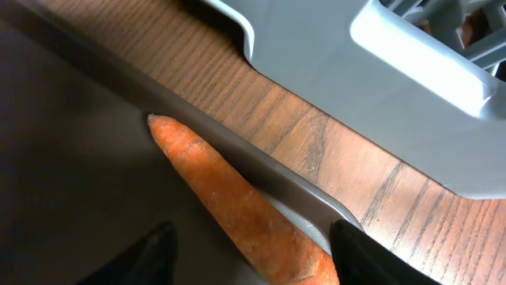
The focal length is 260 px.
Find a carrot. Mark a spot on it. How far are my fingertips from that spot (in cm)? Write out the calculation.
Where the fingertips would meet: pixel (251, 233), depth: about 9.5 cm
Carrot: pixel (287, 257), depth: about 10.7 cm
Ahead = object depth - fingertip depth = 10.7 - 9.5 = 1.2 cm
Right of the fingertips: about 1.5 cm
Down from the fingertips: about 1.4 cm
Distance = sqrt(ahead^2 + right^2 + down^2) = sqrt(1.2^2 + 1.5^2 + 1.4^2) = 2.4 cm
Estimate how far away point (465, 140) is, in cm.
11.2
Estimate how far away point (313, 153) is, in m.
0.145
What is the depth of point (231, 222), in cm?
11.0
